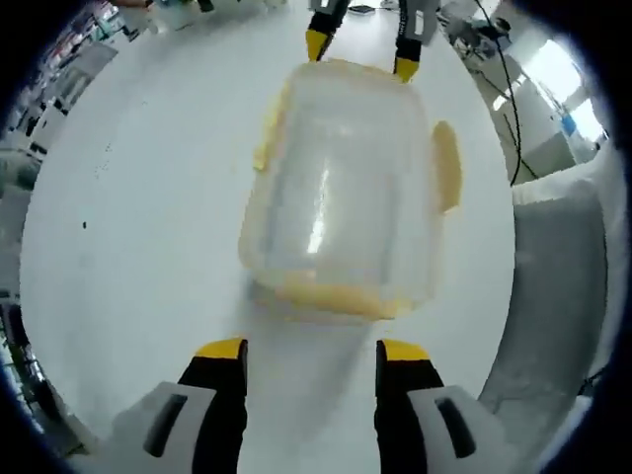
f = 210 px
range the surface at (465, 363) to the surface at (254, 133): 34.4 cm
range the surface at (357, 205) to the surface at (460, 316): 16.1 cm
range the surface at (235, 177) to the surface at (306, 100): 12.2 cm
